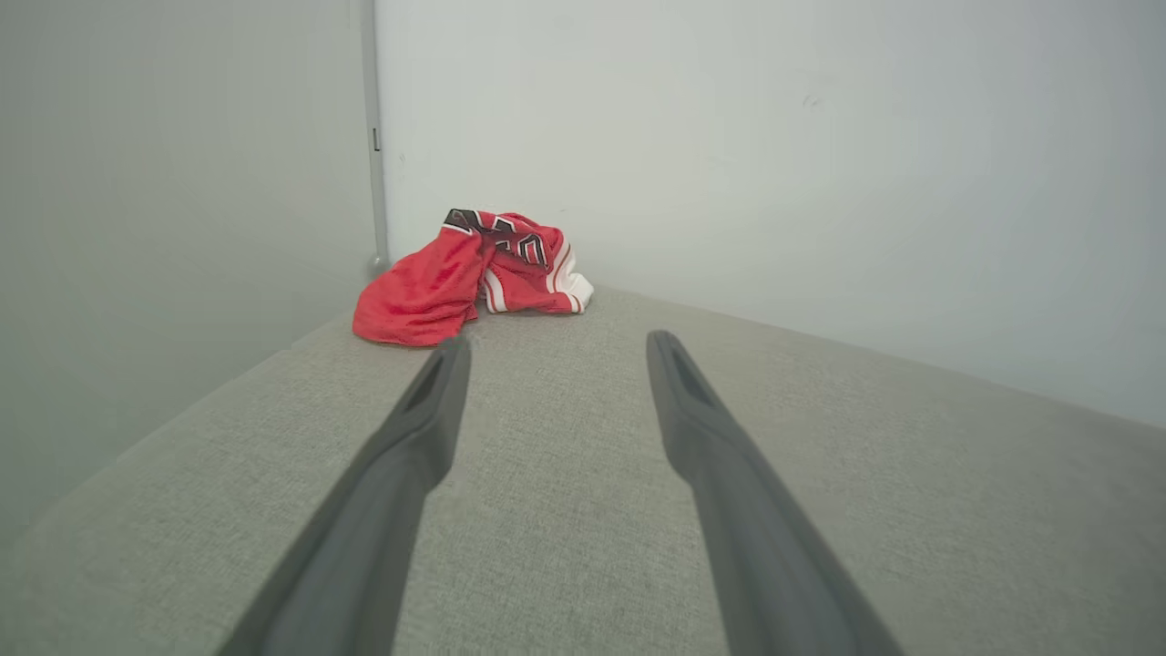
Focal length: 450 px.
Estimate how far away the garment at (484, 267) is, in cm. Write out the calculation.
Real size ≈ 22.5 cm
Endpoints: (360, 295), (571, 249)
Size in pixels = √((571 − 360)² + (295 − 249)²) = 216 px
Depth = focal length × real size ÷ size in pixels = 450 × 22.5 ÷ 216 = 46.9 cm
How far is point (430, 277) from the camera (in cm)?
40.6
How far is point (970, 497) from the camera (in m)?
0.290
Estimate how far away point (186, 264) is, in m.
0.506
